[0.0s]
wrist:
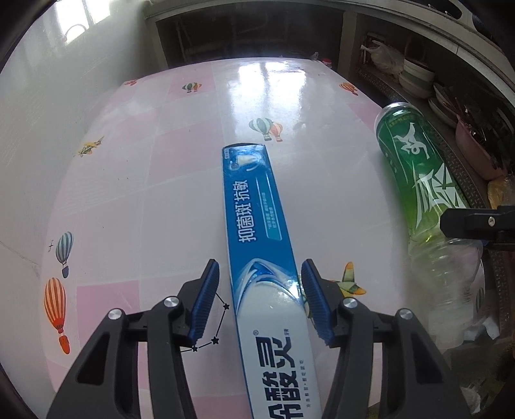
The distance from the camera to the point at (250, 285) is 99 millimeters.
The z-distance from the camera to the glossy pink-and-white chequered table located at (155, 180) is 196 millimeters.
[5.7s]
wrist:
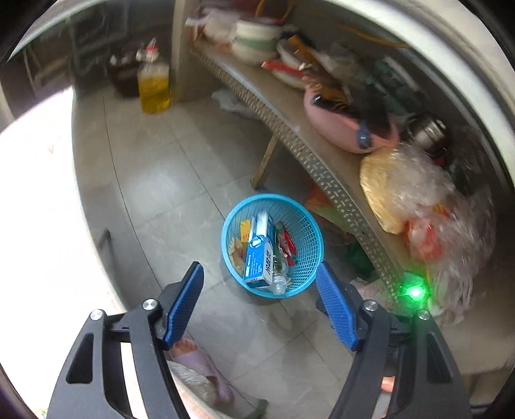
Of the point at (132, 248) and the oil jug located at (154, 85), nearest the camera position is the point at (132, 248).
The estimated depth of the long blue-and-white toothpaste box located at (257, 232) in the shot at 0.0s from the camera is 116 millimeters.
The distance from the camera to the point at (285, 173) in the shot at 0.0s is 189 millimeters.
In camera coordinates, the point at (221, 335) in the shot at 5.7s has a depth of 461 millimeters.
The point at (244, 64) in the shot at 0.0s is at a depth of 353 millimeters.
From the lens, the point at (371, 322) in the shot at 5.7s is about 64 millimeters away.
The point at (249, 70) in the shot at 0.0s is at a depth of 334 millimeters.
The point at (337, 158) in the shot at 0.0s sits 198 millimeters from the camera.
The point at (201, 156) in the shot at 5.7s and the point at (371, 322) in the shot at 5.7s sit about 746 millimeters from each other.
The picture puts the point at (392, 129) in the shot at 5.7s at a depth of 377 millimeters.
